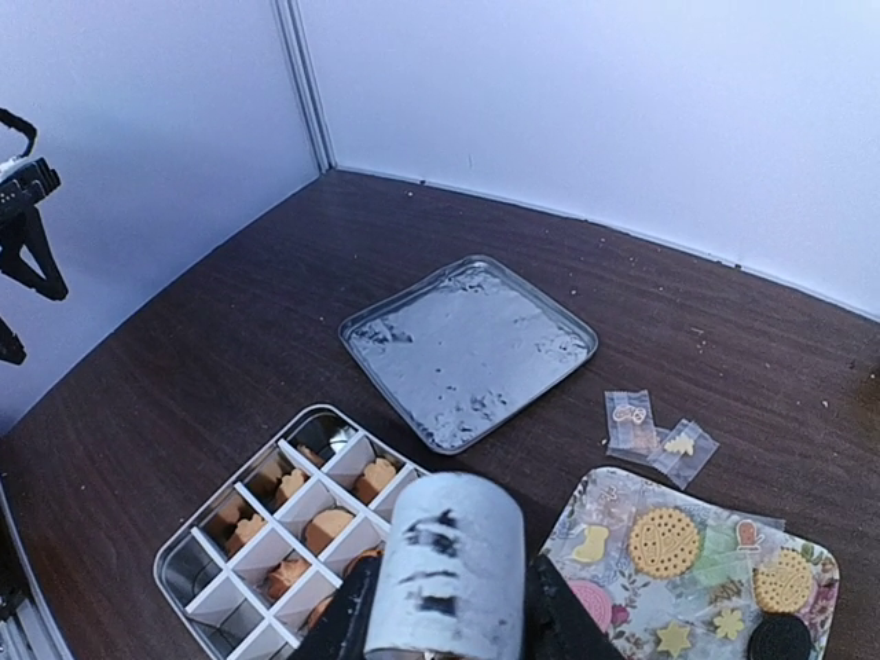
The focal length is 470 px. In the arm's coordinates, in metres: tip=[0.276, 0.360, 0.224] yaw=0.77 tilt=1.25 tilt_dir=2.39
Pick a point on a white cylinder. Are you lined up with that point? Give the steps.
White cylinder: pixel (450, 587)
Where the gripper would land if lowered vertically: (454, 576)
Offset right in the image ≈ 0.002 m
Offset up in the image ≈ -0.011 m
Image right, in the arm's axes = (cos(yaw), sin(yaw)) = (cos(0.77), sin(0.77)) = (0.718, 0.696)
Image up, in the arm's axes = (-sin(yaw), cos(yaw)) = (-0.696, 0.718)
Move = offset right × image right + offset up × image up = 0.002 × (0.718, 0.696) + (-0.011) × (-0.696, 0.718) = (0.009, -0.007) m
Goal = tip + move = (0.276, 0.360) + (0.009, -0.007) = (0.285, 0.353) m
Length of the move = √(0.009² + (-0.007)²) = 0.011 m
Lined up (within 0.02 m)? 0.011 < 0.02, so yes
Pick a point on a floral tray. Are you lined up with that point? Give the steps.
Floral tray: pixel (707, 604)
Where the gripper would land if lowered vertically: (454, 576)
Offset right in the image ≈ 0.138 m
Offset up in the image ≈ 0.020 m (measured parallel to the ground, though from here the point appears below the landing spot)
Image right, in the arm's axes = (cos(yaw), sin(yaw)) = (cos(0.77), sin(0.77)) = (0.718, 0.696)
Image up, in the arm's axes = (-sin(yaw), cos(yaw)) = (-0.696, 0.718)
Move = offset right × image right + offset up × image up = 0.138 × (0.718, 0.696) + 0.020 × (-0.696, 0.718) = (0.085, 0.110) m
Goal = tip + move = (0.276, 0.360) + (0.085, 0.110) = (0.361, 0.470) m
Length of the move = √(0.085² + 0.110²) = 0.139 m
Lined up (within 0.02 m)? 0.139 ≥ 0.02, so no
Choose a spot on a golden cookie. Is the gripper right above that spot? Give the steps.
Golden cookie: pixel (664, 536)
Where the gripper would land if lowered vertically: (454, 576)
Offset right in the image ≈ 0.113 m
Offset up in the image ≈ 0.070 m
Image right, in the arm's axes = (cos(yaw), sin(yaw)) = (cos(0.77), sin(0.77)) = (0.718, 0.696)
Image up, in the arm's axes = (-sin(yaw), cos(yaw)) = (-0.696, 0.718)
Move = offset right × image right + offset up × image up = 0.113 × (0.718, 0.696) + 0.070 × (-0.696, 0.718) = (0.032, 0.129) m
Goal = tip + move = (0.276, 0.360) + (0.032, 0.129) = (0.308, 0.489) m
Length of the move = √(0.032² + 0.129²) = 0.133 m
Lined up (within 0.02 m)? 0.133 ≥ 0.02, so no
